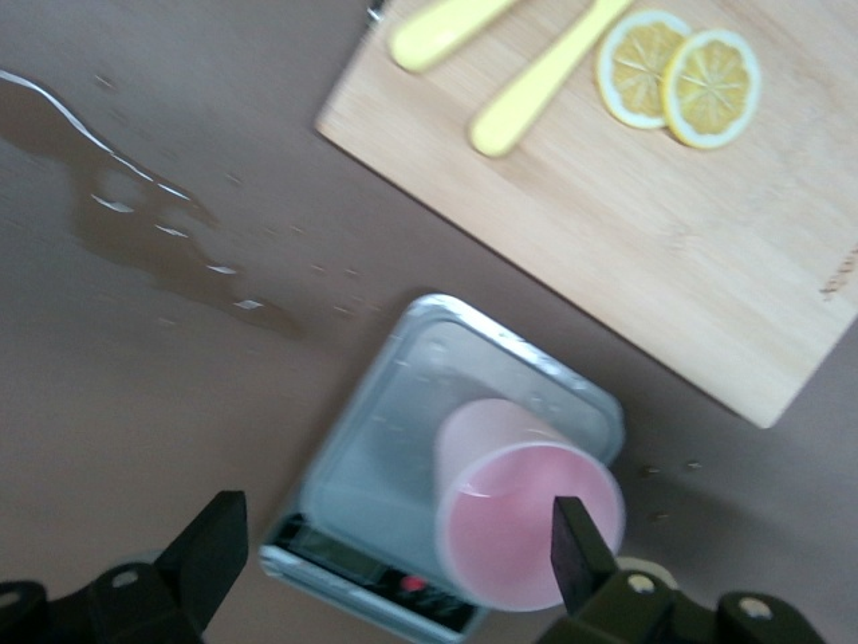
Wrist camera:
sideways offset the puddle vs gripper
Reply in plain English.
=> Estimate: 158 millimetres to the left.
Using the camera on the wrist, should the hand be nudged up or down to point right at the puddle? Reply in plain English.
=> In the picture, up.
